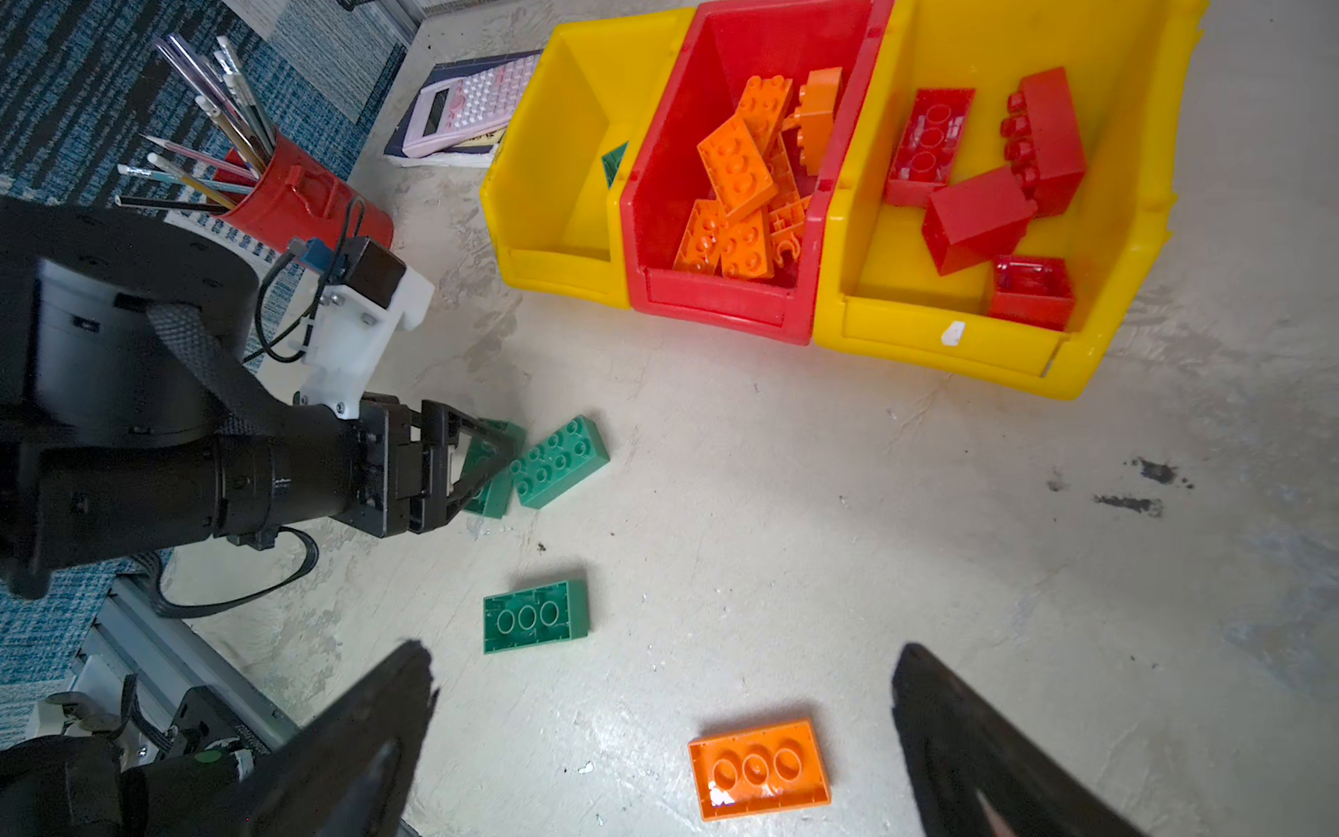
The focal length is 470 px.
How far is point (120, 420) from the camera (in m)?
0.158
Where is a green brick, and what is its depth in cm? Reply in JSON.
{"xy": [551, 608], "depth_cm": 29.0}
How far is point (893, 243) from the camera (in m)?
0.285
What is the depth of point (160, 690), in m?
0.427
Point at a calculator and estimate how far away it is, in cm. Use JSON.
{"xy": [462, 109], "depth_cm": 46.7}
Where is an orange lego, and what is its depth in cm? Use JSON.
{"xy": [760, 768], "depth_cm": 23.3}
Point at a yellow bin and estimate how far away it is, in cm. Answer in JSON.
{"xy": [890, 309], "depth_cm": 23.4}
